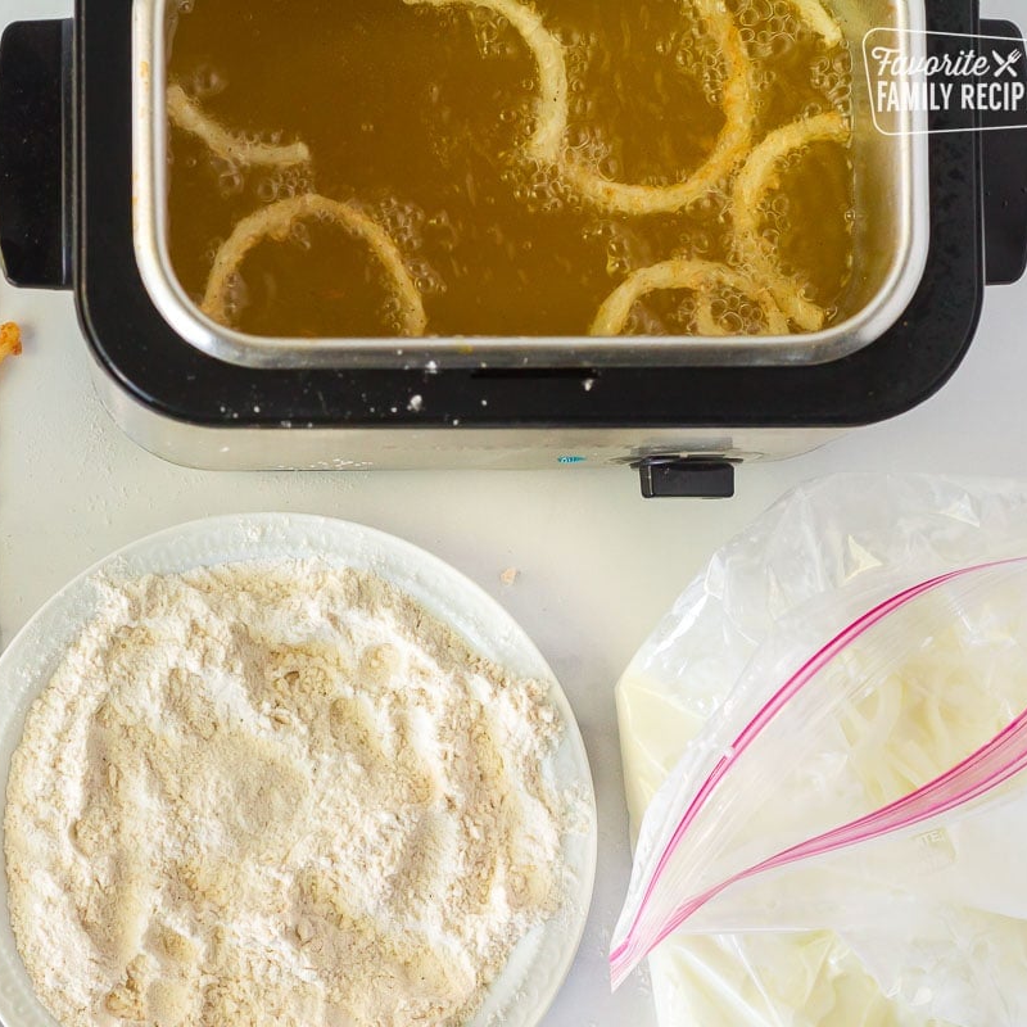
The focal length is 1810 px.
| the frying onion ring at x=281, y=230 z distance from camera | 55 cm |
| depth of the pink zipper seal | 54 cm |
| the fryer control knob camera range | 60 cm |
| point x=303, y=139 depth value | 56 cm |
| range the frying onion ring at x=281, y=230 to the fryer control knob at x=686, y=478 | 16 cm |
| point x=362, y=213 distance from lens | 55 cm |
